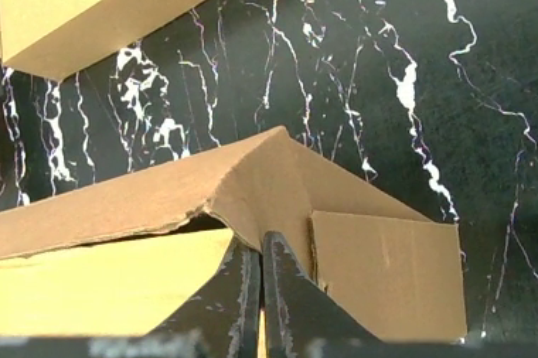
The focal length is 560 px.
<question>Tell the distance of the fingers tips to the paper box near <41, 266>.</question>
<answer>Around 117 millimetres to the paper box near <41, 266>.</answer>
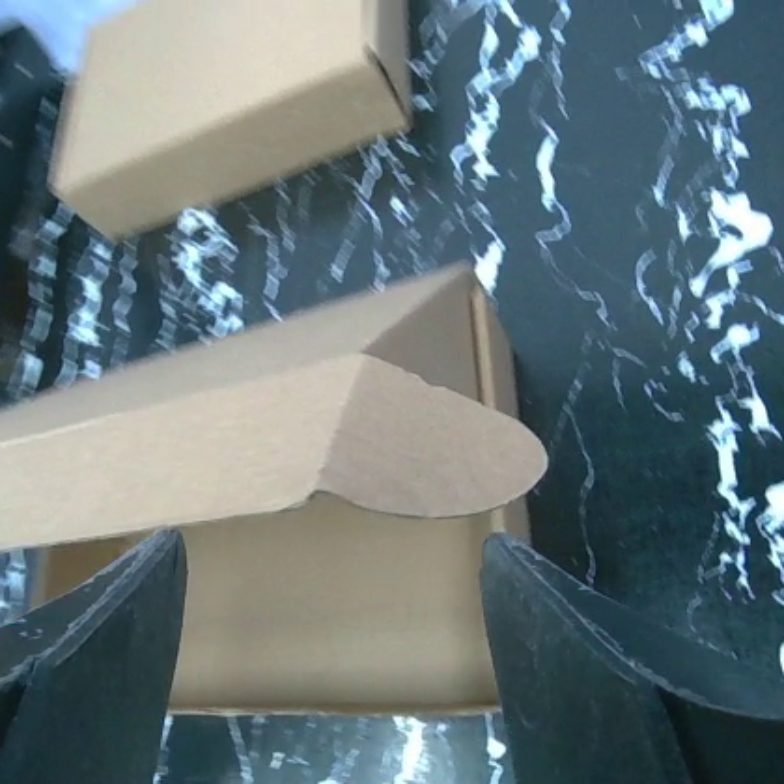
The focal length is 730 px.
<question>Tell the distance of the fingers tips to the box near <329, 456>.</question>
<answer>Around 23 millimetres to the box near <329, 456>.</answer>
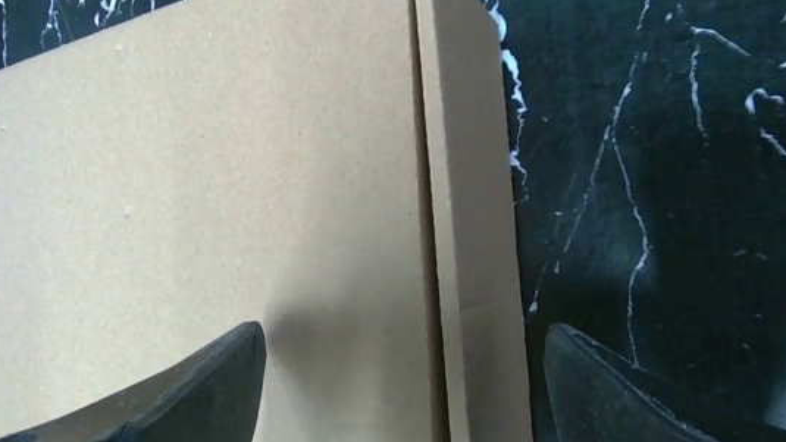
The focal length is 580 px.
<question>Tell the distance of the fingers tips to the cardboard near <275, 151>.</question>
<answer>Around 58 millimetres to the cardboard.</answer>
